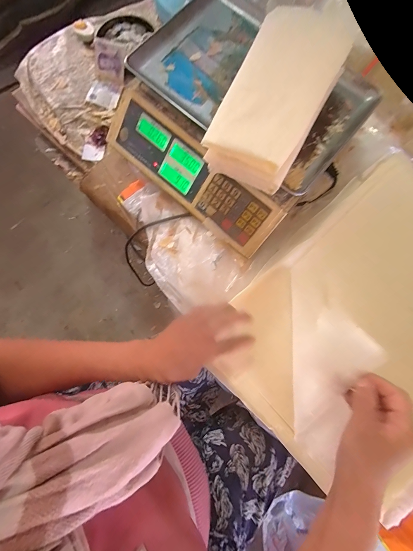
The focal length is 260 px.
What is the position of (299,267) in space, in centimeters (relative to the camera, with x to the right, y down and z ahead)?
(15.2, -1.3, 42.6)

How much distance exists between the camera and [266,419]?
381mm

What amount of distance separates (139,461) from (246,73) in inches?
17.07

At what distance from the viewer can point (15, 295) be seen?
92.2cm

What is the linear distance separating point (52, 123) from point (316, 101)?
1.736ft

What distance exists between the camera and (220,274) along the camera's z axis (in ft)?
1.40

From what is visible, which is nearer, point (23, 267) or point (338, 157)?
point (338, 157)

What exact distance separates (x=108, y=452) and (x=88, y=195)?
0.48m

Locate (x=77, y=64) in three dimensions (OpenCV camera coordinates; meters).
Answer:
(-0.279, -0.458, 0.563)

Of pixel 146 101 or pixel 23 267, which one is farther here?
pixel 23 267

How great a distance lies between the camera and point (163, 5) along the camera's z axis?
1.917 ft

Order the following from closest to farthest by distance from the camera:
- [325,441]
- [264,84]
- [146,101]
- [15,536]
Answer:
[15,536] → [264,84] → [325,441] → [146,101]

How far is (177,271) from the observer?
17.63 inches

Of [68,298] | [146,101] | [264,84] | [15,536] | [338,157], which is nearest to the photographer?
[15,536]

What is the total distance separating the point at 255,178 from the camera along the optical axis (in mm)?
336

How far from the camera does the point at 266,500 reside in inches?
16.87

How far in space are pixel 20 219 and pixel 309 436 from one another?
1.13 m

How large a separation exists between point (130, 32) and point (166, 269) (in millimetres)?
555

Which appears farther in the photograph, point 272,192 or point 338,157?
point 338,157

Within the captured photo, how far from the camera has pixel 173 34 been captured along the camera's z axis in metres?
0.41

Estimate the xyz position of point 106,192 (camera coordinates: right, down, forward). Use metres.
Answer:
(-0.198, -0.163, 0.515)

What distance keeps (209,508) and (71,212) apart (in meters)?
0.98

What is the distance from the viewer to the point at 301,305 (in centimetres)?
40.2
